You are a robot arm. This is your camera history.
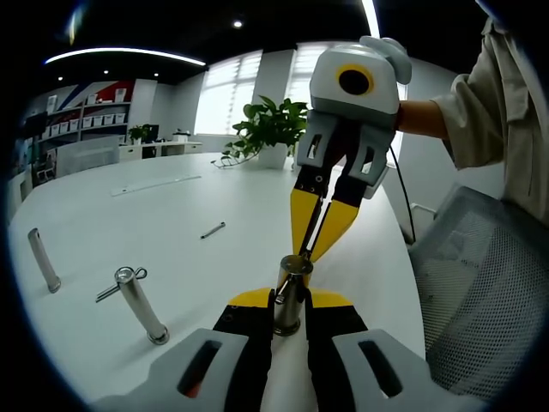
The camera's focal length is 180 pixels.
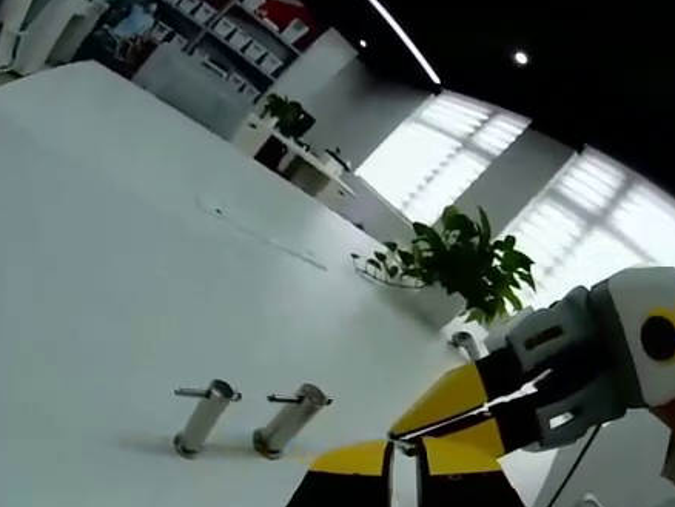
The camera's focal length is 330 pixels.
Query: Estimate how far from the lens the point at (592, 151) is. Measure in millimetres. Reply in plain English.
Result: It's roughly 2281 millimetres from the lens.
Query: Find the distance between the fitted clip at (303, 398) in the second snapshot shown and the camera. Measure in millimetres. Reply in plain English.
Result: Close to 186 millimetres.
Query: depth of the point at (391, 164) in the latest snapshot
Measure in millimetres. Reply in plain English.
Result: Somewhere near 4051 millimetres.
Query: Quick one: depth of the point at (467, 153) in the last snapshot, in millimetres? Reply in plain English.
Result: Roughly 3315 millimetres.
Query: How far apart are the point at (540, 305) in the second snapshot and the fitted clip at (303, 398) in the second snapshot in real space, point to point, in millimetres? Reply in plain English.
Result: Around 2524 millimetres.
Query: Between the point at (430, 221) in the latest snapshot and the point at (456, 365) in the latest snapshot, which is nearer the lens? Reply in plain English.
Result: The point at (456, 365) in the latest snapshot, I think.
